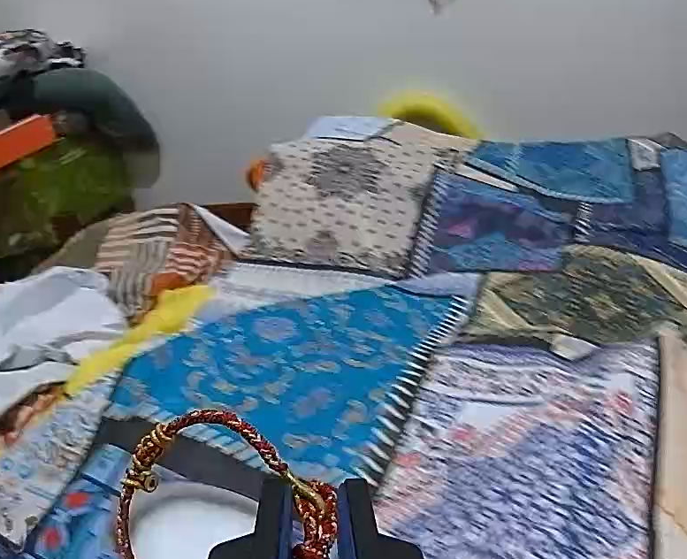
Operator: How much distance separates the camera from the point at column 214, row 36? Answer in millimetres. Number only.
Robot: 1523
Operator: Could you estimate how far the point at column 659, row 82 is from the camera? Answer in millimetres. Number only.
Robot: 1237
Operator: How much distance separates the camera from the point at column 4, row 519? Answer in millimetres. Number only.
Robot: 342
